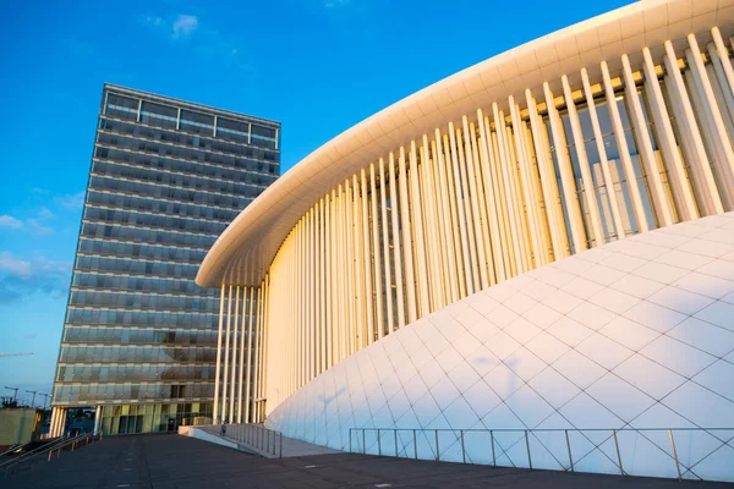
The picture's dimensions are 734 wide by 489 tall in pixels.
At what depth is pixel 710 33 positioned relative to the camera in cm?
1800

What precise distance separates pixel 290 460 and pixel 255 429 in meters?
15.8

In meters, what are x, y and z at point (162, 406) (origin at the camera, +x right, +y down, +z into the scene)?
(-26.68, 21.11, 60.91)

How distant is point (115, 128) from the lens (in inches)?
2717

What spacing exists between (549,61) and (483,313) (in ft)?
36.3

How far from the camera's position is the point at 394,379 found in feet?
58.2

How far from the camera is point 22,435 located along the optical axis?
92.5ft

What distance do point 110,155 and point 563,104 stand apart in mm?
65125

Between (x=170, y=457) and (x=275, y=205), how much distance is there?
1589 cm

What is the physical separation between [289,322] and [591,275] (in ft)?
77.2

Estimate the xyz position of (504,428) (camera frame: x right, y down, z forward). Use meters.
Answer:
(3.49, 4.67, 11.87)

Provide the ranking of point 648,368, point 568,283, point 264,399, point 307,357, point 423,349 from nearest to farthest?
point 648,368 → point 568,283 → point 423,349 → point 307,357 → point 264,399

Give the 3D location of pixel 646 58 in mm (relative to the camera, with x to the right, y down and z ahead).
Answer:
(11169, -7454, 18688)

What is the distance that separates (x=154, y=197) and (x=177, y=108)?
1645cm

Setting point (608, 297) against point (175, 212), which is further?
point (175, 212)

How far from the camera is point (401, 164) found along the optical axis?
82.0 feet

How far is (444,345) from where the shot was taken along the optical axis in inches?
657

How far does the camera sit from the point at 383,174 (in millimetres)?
25453

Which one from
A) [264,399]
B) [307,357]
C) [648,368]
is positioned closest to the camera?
[648,368]

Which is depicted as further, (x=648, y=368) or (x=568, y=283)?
(x=568, y=283)

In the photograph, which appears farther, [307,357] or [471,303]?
[307,357]

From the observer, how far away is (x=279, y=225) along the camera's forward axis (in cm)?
3294

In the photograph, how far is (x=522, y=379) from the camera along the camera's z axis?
12555mm
